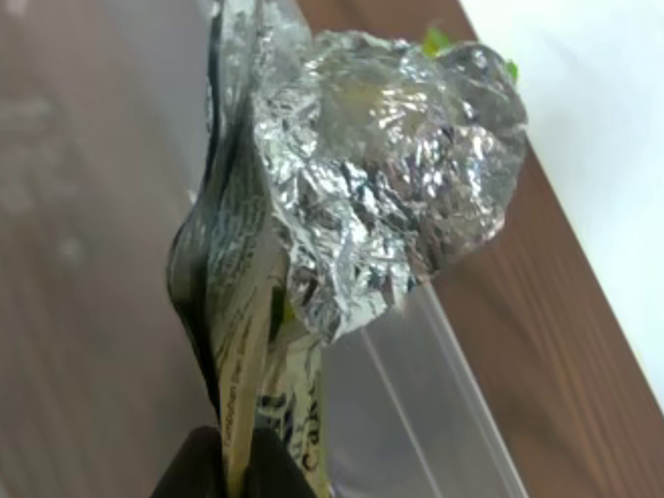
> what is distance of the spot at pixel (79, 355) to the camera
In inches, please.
9.1 inches
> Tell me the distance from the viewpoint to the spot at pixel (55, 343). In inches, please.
8.9 inches
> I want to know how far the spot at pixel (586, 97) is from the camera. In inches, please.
14.2 inches
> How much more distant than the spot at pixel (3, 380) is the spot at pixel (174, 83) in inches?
2.2 inches
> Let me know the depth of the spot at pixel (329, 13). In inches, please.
13.1 inches
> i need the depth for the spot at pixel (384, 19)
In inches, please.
13.8 inches
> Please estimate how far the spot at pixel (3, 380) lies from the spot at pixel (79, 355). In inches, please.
1.1 inches
